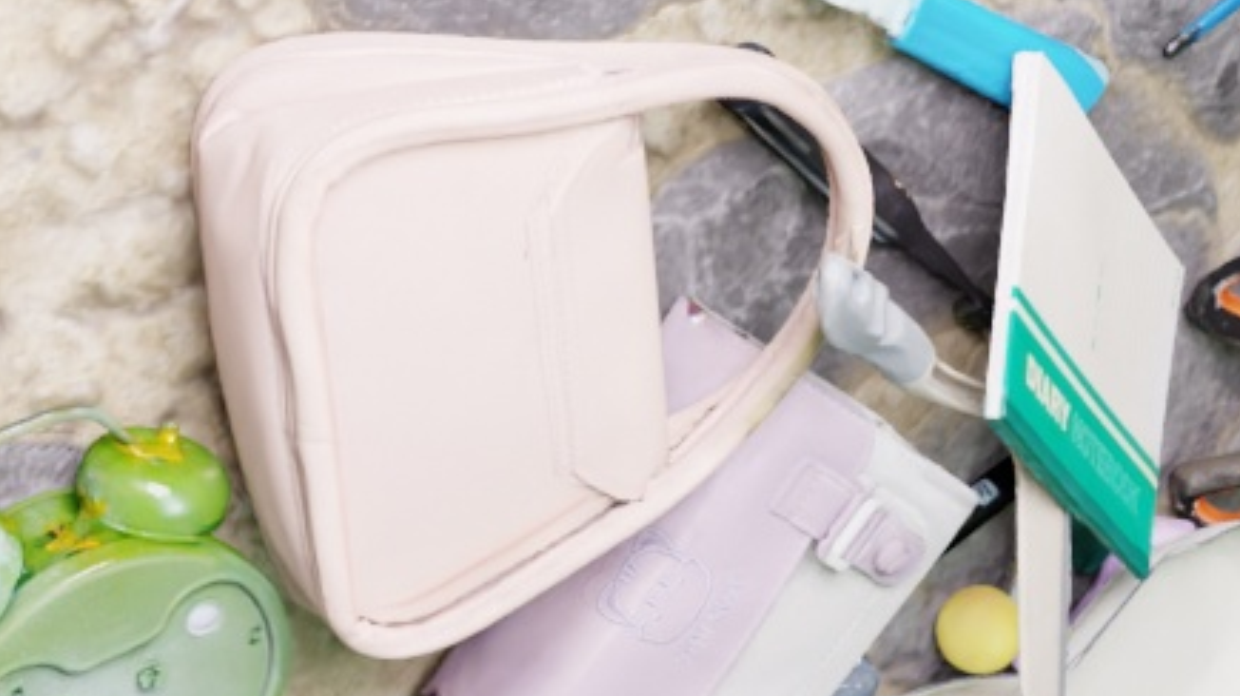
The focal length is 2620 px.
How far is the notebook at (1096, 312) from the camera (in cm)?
106.4
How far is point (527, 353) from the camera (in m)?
0.819
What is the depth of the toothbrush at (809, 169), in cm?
101.5
